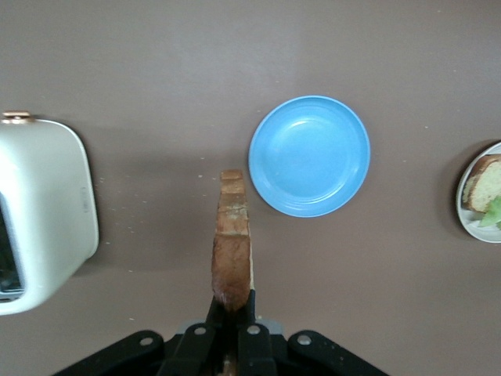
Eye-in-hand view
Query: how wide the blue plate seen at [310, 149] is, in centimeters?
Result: roughly 19.9 cm
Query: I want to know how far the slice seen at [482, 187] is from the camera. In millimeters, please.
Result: roughly 517 mm
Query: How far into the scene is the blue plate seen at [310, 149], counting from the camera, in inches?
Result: roughly 19.8 in
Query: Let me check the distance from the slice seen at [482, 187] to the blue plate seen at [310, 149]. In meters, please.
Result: roughly 0.307 m
